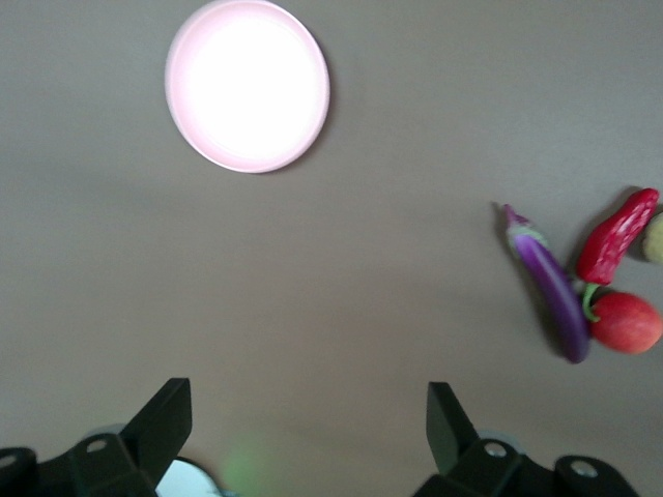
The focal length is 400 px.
1. Seen from the camera, to align the gripper with the purple eggplant, should I move the gripper left or right?
right
2. Suppose the arm on whichever side of the frame is closer handles the purple eggplant. Is that the left-side arm?
no
